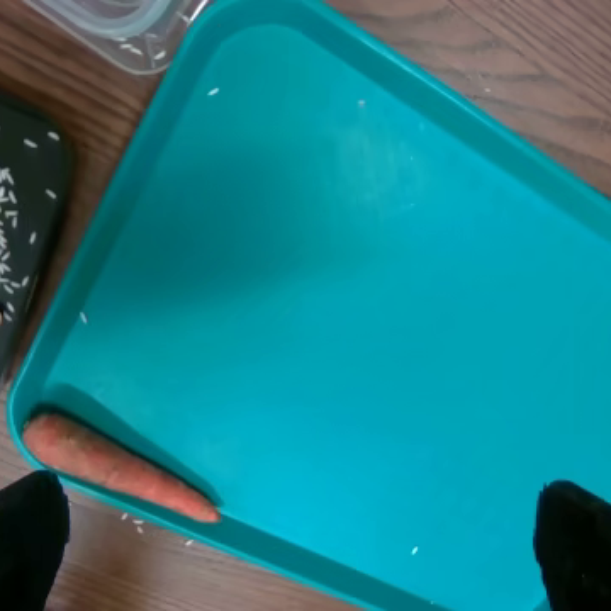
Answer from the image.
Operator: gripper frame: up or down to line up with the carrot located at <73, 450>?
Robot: down
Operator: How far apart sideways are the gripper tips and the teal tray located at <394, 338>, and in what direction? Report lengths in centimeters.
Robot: right by 5.5cm
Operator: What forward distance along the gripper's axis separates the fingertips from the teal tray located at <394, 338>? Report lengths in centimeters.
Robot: 21.9cm
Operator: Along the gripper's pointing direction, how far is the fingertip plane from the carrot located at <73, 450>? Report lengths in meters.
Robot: 0.170m
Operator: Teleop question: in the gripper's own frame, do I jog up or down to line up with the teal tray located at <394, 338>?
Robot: down
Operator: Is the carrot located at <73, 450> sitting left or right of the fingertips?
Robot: left
